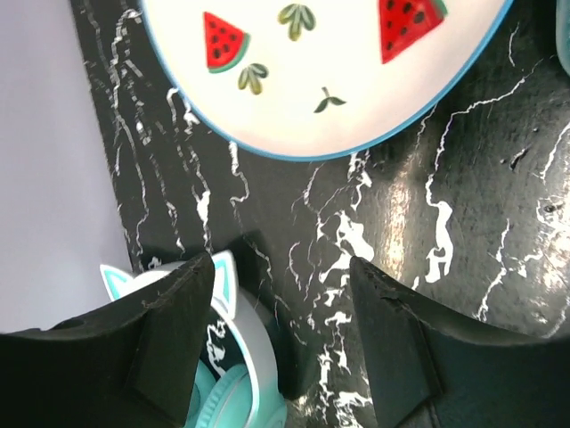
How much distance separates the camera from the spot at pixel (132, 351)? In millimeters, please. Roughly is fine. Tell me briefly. About 74 millimetres.
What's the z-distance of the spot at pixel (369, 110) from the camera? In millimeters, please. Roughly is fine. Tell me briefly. 181 millimetres, roughly.
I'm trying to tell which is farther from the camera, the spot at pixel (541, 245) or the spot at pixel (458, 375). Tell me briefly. Probably the spot at pixel (541, 245).
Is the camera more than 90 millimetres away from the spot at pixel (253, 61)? Yes.
